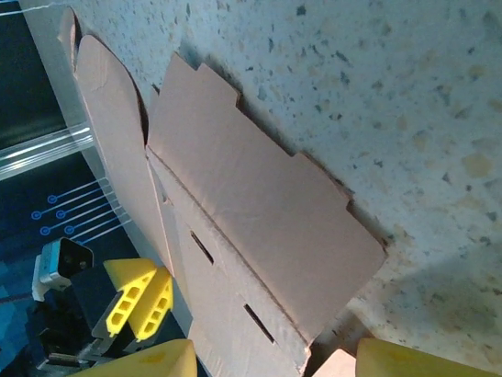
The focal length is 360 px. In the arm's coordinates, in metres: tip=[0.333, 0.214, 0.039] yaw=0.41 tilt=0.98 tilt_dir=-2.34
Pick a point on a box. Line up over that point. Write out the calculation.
Box: at (262, 244)
Spot straight below the gripper: (337, 314)
Offset right in the image ≈ -0.033 m
Offset up in the image ≈ 0.002 m
Image right, in the arm's axes = (cos(yaw), sin(yaw)) = (cos(0.41), sin(0.41)) = (0.917, 0.399)
Image up, in the arm's axes = (-sin(yaw), cos(yaw)) = (-0.399, 0.917)
Move = offset right × image right + offset up × image up = -0.033 × (0.917, 0.399) + 0.002 × (-0.399, 0.917) = (-0.031, -0.011) m
Goal = tip + move = (0.333, 0.214) + (-0.031, -0.011) = (0.302, 0.203) m
Length of the move = √((-0.031)² + (-0.011)²) = 0.033 m
Already lined up (within 0.02 m)? 0.033 ≥ 0.02, so no
